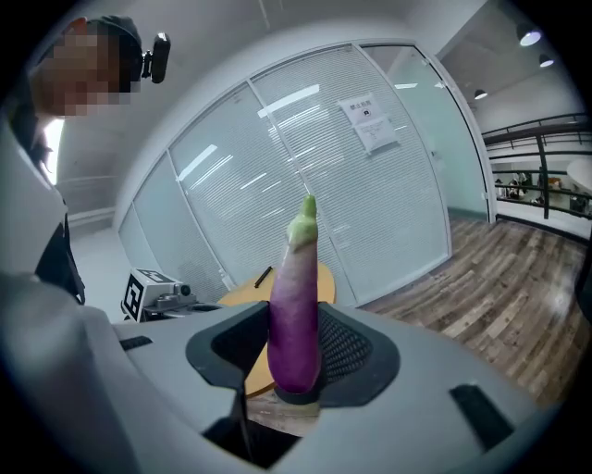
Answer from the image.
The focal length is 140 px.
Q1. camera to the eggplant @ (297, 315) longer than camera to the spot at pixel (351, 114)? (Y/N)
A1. N

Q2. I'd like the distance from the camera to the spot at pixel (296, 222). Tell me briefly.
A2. The spot at pixel (296, 222) sits 0.113m from the camera.

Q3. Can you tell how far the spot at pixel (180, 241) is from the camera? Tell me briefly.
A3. The camera sees the spot at pixel (180, 241) at a depth of 1.288m.

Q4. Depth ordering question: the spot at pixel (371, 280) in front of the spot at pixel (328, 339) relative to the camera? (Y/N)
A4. N

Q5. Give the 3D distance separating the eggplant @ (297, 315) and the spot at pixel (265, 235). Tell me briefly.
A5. The 3D distance between the eggplant @ (297, 315) and the spot at pixel (265, 235) comes to 1.103m.

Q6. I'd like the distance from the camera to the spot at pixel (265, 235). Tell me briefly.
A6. The spot at pixel (265, 235) lies at roughly 1.172m from the camera.

